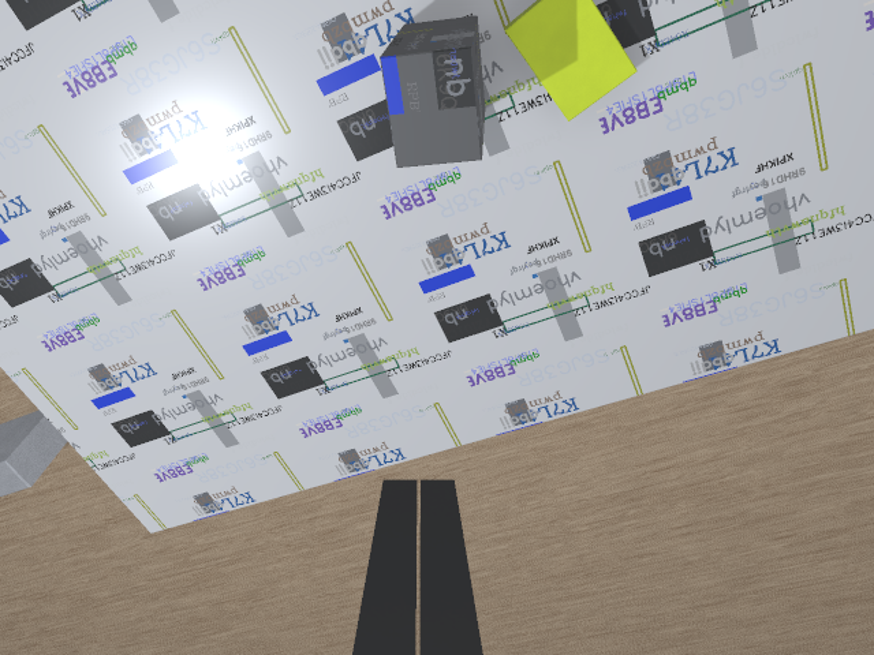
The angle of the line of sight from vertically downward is 32°.
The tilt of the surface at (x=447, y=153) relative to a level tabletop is 0°.
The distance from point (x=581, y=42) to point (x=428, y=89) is 15 centimeters.
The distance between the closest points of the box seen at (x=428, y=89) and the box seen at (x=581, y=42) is 2 centimeters.
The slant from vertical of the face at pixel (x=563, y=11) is 90°.
